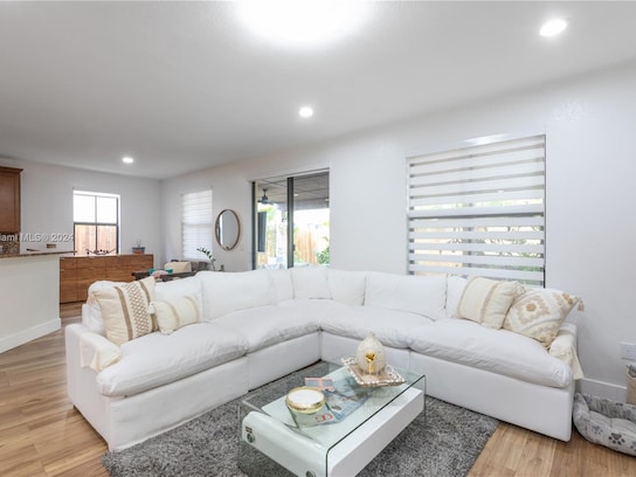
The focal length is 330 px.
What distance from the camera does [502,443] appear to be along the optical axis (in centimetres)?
210

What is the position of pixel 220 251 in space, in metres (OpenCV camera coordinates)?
(-1.83, 0.25, 6.00)

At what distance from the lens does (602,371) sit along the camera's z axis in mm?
2765

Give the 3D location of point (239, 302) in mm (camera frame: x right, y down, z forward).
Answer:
(-803, 640, 3256)

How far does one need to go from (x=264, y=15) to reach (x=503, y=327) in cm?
279

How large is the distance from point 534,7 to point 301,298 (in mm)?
3169

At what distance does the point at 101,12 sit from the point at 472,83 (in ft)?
9.23

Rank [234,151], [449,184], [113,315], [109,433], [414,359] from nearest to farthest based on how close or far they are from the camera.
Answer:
[109,433]
[113,315]
[414,359]
[449,184]
[234,151]

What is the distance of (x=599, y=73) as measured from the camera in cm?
276

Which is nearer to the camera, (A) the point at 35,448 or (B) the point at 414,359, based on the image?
(A) the point at 35,448

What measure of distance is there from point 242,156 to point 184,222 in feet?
8.04

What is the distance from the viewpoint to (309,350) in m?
3.08

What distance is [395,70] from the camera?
266 centimetres

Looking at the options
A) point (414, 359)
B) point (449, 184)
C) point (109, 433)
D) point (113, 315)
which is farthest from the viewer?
point (449, 184)

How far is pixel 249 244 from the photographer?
5.48 metres

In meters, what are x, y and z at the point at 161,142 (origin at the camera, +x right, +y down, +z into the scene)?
(-2.18, -1.34, 4.44)

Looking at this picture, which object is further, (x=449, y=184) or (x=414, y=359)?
(x=449, y=184)

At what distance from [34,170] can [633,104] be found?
311 inches

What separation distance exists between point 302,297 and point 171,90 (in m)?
2.56

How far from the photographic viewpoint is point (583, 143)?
283 centimetres

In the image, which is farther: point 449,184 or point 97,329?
point 449,184

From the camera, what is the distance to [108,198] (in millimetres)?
6626

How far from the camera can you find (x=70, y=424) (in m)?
2.09
